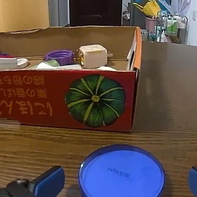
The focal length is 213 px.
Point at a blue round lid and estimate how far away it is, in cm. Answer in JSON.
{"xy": [123, 179], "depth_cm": 15.6}
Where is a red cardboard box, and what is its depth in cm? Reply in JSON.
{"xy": [27, 101], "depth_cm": 20.4}
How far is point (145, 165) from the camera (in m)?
0.168
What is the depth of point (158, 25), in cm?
207.4
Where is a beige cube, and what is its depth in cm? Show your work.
Location: (93, 55)
Edges: (79, 58), (107, 55)
Apparent size = √((107 − 79)² + (58 − 55)²) = 28 px
Real size ≈ 4.9 cm
Depth = focal length × real size / apparent size = 213 × 4.9 / 28 = 37.3 cm
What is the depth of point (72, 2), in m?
4.029
